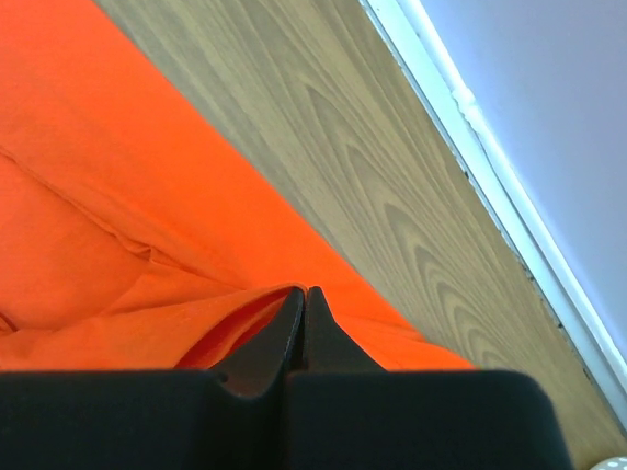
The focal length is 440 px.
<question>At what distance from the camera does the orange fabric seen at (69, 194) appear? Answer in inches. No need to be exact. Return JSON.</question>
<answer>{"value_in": 9}</answer>
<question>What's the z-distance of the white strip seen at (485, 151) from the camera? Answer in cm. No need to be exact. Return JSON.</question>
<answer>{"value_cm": 33}</answer>
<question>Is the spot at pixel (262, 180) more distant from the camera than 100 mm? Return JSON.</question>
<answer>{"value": true}</answer>
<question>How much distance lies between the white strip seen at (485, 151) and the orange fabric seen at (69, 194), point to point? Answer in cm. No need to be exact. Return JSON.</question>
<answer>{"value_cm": 28}</answer>
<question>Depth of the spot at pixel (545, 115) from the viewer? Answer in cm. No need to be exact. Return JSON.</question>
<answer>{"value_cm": 28}</answer>
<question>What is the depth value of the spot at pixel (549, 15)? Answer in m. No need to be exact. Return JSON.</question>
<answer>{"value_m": 0.24}</answer>
